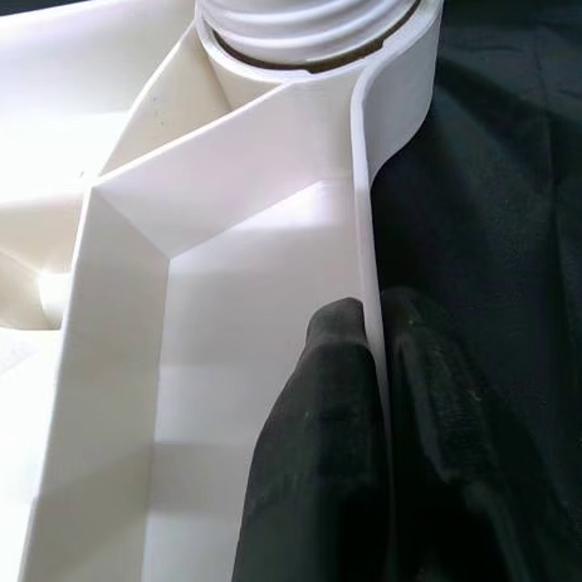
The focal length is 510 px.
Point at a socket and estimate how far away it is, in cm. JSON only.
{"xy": [311, 28], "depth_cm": 9.9}
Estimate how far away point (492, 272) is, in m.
0.113
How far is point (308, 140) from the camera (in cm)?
12.9
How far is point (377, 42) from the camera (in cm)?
10.4
